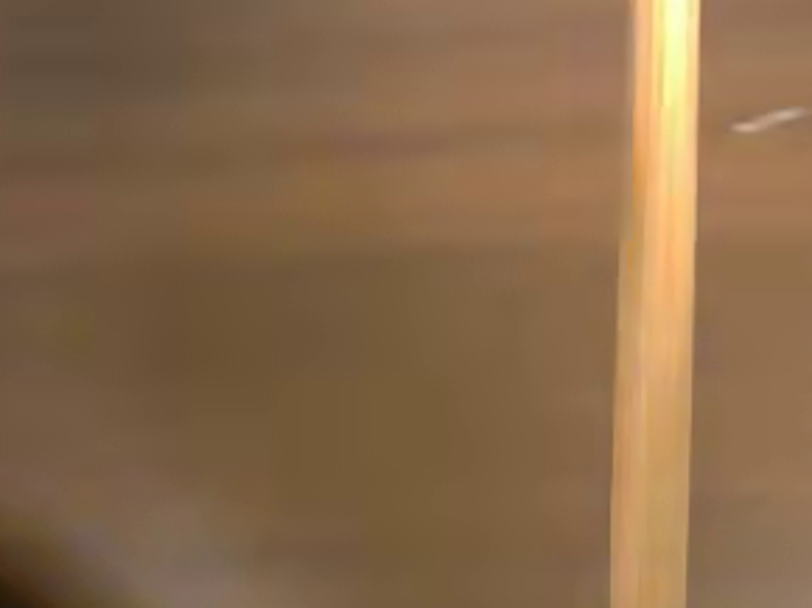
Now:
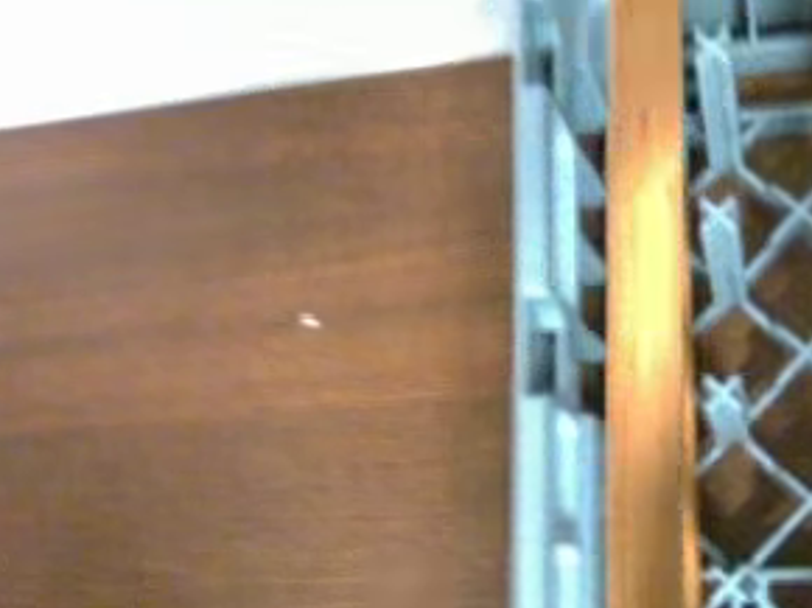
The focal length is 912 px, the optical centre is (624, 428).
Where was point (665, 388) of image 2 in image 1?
moved
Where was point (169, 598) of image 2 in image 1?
[602, 437]
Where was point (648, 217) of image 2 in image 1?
moved
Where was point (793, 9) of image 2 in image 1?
out of view
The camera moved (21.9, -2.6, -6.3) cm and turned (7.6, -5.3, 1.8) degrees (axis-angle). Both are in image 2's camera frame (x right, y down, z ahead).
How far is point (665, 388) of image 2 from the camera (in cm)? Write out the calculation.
Match in image 1: it moved, so can't triangulate
Depth ≈ 8.7 cm
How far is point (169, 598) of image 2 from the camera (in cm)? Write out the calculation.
Match in image 1: (602, 437)
Lens distortion: small
Without the rotation = (602, 437) rotated by (-7.6, 5.3, -1.8) degrees = (689, 558)
Shift in x = 689 − 169 = 520 px
Pixels from centre = 689 − 624 = 65 px
Depth = (focal length × move right − pixels from centre × move ahead) ÷ shift = (912 × 21.9 − 65 × (-6.3)) ÷ 520 = (19972.8 − (-409.5)) ÷ 520 = 20382.3 ÷ 520 = 39.2 cm
